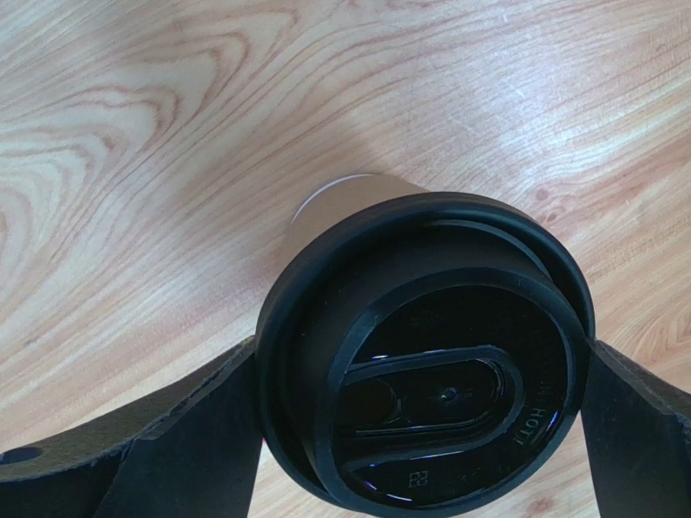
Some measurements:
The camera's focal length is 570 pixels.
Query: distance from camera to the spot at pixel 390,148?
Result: Estimated at 21.2 centimetres.
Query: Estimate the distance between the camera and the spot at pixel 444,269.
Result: I'd estimate 11.3 centimetres.
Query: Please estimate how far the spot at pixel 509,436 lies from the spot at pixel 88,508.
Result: 9.4 centimetres
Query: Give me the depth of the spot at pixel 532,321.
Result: 12.1 centimetres or so.
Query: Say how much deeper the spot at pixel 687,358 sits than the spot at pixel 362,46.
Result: by 6.8 centimetres
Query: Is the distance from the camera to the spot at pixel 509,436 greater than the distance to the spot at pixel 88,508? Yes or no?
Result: yes
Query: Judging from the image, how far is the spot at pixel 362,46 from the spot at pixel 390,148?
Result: Somewhere around 3.7 centimetres.
